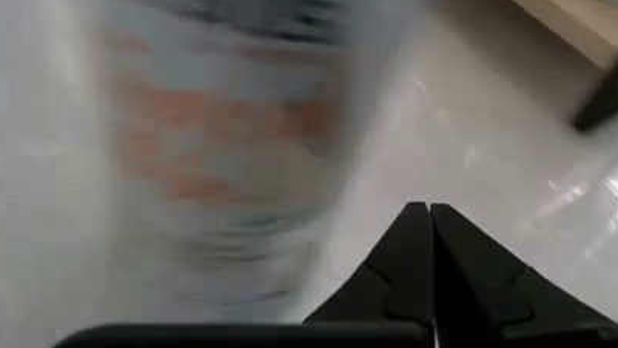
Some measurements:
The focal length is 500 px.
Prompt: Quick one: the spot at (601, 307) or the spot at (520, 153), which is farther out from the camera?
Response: the spot at (520, 153)

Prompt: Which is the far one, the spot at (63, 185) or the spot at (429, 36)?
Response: the spot at (429, 36)

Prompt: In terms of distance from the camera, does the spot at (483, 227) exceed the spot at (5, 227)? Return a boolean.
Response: true

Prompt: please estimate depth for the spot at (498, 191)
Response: ~19.5 cm

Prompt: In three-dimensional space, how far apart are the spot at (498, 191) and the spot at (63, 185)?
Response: ~15.3 cm

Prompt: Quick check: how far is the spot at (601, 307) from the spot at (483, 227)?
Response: ~5.0 cm

